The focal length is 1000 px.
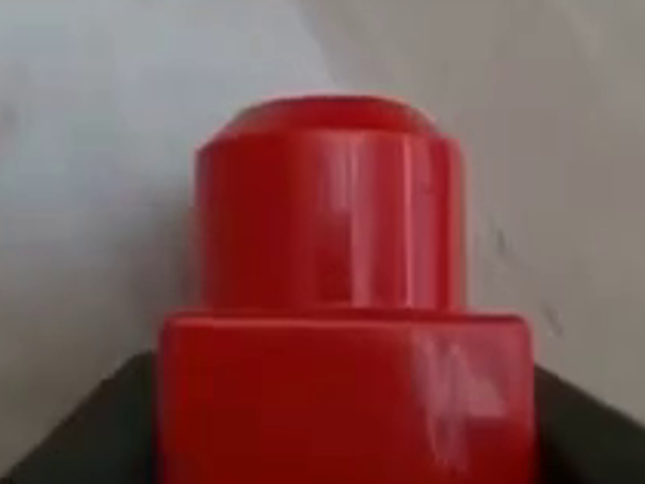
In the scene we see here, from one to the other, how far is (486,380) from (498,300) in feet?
0.128

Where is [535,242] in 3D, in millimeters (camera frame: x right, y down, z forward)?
(25, 0, 123)

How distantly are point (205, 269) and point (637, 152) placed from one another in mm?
62

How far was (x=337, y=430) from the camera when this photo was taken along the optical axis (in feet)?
0.265

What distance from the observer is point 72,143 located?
0.363 feet

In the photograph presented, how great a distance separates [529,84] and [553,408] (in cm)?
4.7

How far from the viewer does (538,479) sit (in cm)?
8.5

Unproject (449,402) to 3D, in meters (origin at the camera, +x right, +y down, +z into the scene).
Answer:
(0.010, 0.013, 0.082)

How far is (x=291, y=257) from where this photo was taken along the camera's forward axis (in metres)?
0.088

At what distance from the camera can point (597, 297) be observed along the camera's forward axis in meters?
0.124

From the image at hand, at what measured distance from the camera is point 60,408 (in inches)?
4.23

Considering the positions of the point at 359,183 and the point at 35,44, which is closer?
the point at 359,183

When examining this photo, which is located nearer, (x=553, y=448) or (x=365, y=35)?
(x=553, y=448)

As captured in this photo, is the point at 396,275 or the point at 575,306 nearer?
the point at 396,275

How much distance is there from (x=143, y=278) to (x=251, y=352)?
1.33 inches

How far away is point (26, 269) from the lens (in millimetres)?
108

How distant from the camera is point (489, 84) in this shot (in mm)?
123

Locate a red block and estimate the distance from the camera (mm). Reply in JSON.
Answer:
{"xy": [344, 433], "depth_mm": 81}
